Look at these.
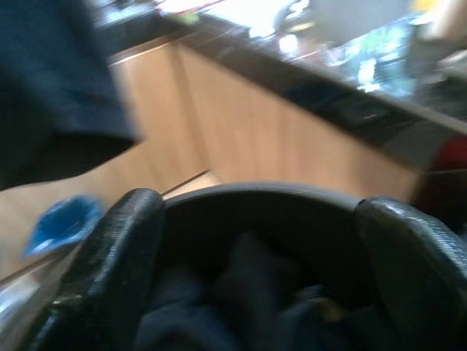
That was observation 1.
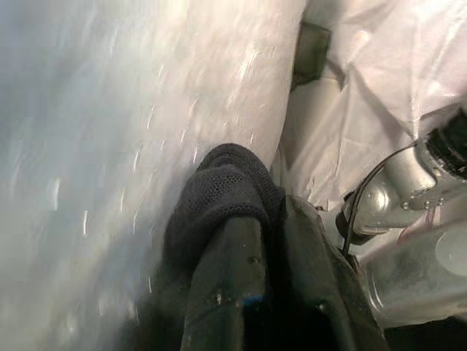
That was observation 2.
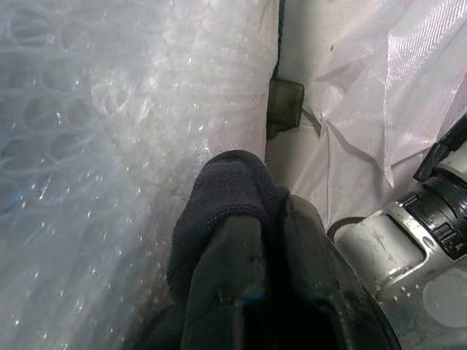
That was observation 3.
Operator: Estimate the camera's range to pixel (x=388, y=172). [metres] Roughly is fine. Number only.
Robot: 0.34
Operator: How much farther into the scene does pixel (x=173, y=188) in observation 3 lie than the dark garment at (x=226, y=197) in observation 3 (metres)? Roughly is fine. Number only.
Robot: 0.05
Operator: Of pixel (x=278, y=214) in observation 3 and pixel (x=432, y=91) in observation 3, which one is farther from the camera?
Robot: pixel (x=432, y=91) in observation 3
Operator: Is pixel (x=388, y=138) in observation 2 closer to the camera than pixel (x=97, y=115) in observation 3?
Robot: no
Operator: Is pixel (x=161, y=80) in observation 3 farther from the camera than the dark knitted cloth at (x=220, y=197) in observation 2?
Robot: yes
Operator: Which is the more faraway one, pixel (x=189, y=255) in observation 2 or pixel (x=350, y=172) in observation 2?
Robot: pixel (x=350, y=172) in observation 2
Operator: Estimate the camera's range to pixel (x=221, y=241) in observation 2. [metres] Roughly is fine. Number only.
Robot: 0.07
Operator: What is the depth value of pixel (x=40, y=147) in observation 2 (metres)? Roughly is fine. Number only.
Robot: 0.06
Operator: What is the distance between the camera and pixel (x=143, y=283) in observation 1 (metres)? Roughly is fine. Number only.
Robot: 0.08
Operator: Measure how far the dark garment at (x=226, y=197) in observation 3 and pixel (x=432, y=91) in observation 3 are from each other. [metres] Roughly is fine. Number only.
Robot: 0.30
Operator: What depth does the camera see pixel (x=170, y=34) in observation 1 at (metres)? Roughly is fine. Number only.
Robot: 0.90
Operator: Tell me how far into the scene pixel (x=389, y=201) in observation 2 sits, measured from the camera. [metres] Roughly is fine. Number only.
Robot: 0.28
